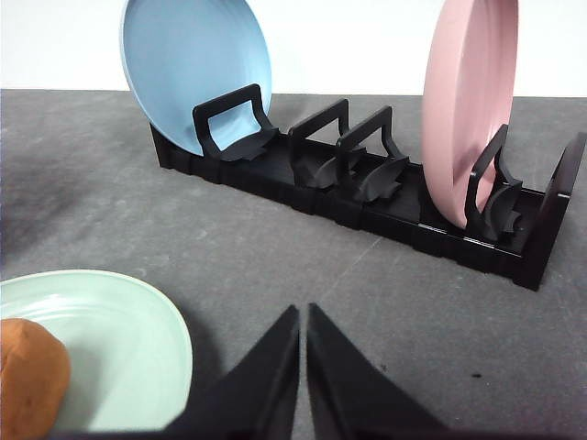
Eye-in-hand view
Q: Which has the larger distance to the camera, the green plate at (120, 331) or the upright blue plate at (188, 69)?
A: The upright blue plate.
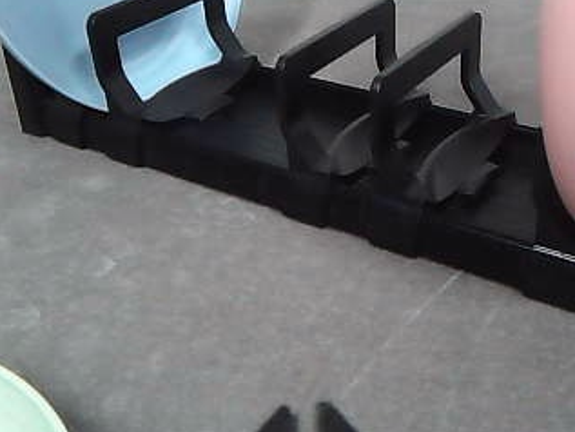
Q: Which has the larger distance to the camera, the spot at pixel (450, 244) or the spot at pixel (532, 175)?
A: The spot at pixel (532, 175).
